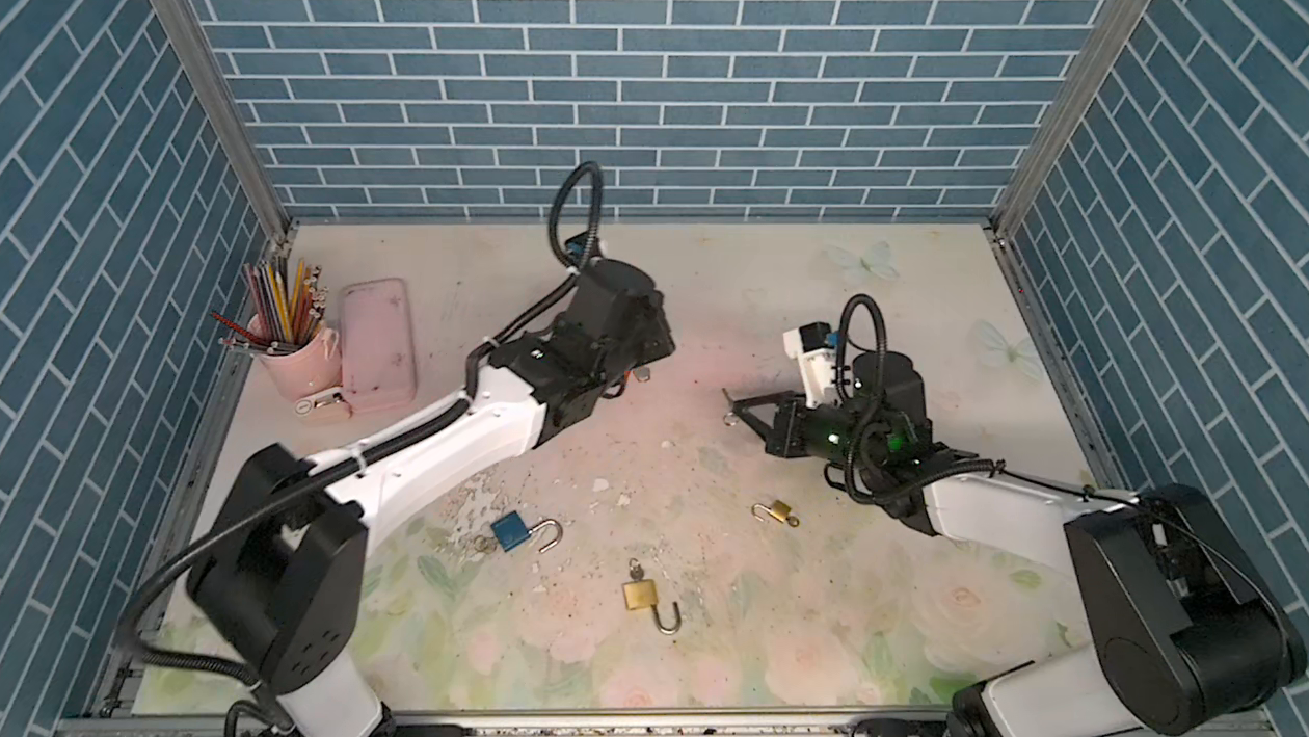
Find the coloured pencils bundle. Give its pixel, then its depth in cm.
(286, 308), 97.1 cm
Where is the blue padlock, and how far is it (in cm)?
(510, 531), 89.4 cm
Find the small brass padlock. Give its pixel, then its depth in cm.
(777, 509), 92.6 cm
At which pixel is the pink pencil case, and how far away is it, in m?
(374, 313), 1.100 m
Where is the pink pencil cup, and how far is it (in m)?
(313, 368), 0.985 m
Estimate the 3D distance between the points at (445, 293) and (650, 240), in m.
0.336
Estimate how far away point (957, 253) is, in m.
1.217
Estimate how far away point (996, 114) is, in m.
1.123
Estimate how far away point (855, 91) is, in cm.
108.8
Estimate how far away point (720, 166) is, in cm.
119.0
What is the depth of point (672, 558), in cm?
89.3
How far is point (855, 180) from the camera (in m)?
1.221
